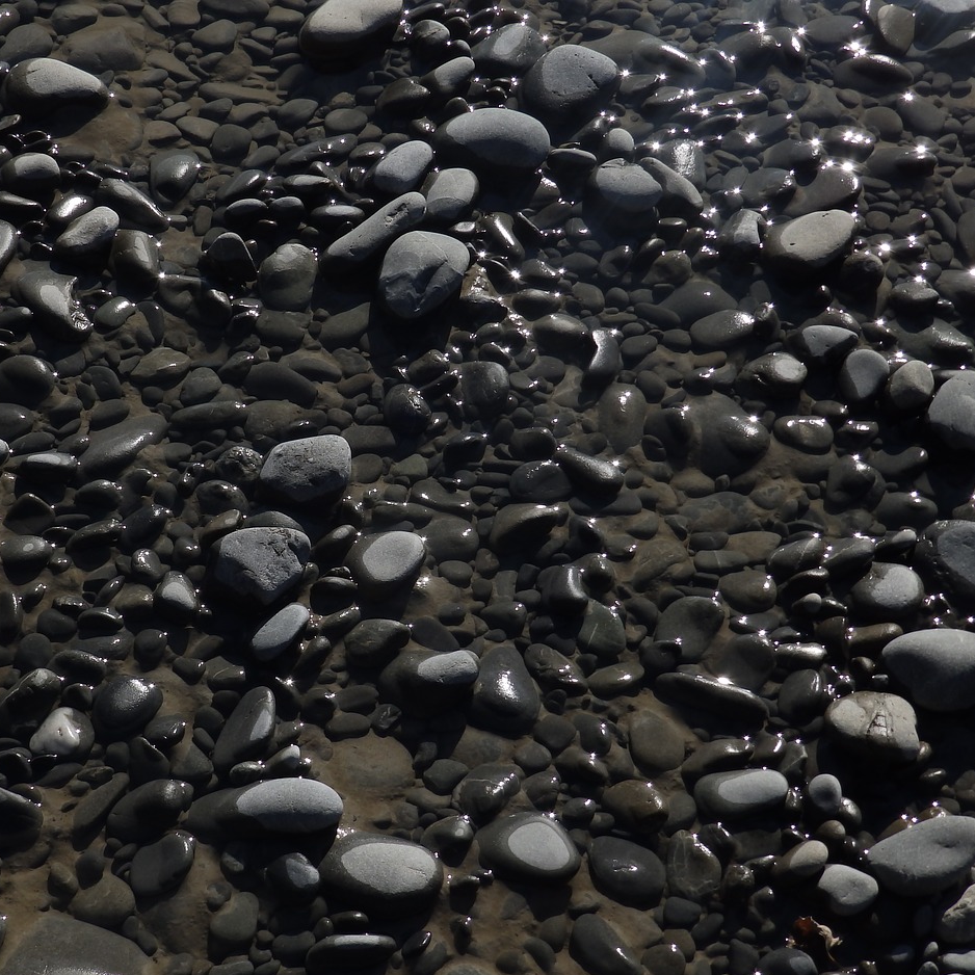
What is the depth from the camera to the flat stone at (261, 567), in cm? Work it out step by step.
Edge pixels: (212, 565), (306, 565)
Actual size parallel to the image plane: about 24.5 cm
Size in pixels = 306 - 212 = 94 px
Focal length: about 1070 px
Distance = focal length * actual size / size in pixels = 1070 * 24.5 / 94 = 278.9 cm
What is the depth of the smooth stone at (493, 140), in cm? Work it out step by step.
Edge pixels: (436, 131), (551, 146)
Actual size parallel to the image plane: about 38.6 cm
Size in pixels = sqrt((551 - 436)^2 + (146 - 131)^2) = 116 px
Distance = focal length * actual size / size in pixels = 1070 * 38.6 / 116 = 356.1 cm
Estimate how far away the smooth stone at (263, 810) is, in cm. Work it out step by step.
Edge pixels: (190, 807), (343, 806)
Actual size parallel to the image plane: about 35.5 cm
Size in pixels = sqrt((343 - 190)^2 + (807 - 806)^2) = 153 px
Distance = focal length * actual size / size in pixels = 1070 * 35.5 / 153 = 248.3 cm
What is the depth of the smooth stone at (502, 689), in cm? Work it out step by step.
Edge pixels: (506, 644), (506, 732)
Actual size parallel to the image plane: about 22.2 cm
Size in pixels = 732 - 644 = 88 px
Distance = focal length * actual size / size in pixels = 1070 * 22.2 / 88 = 269.9 cm
